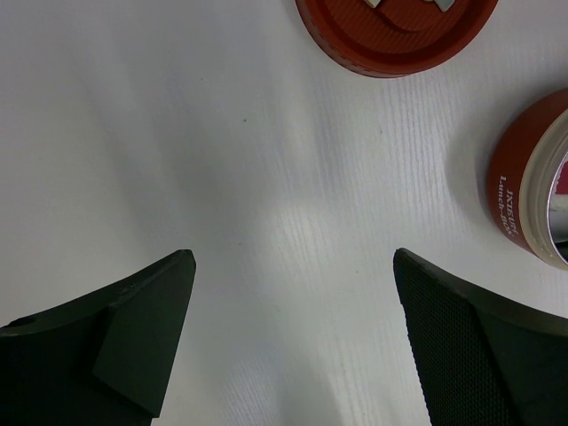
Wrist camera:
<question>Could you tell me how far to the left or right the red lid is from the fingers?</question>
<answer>right 61 mm</answer>
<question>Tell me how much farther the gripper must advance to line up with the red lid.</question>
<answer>119 mm</answer>
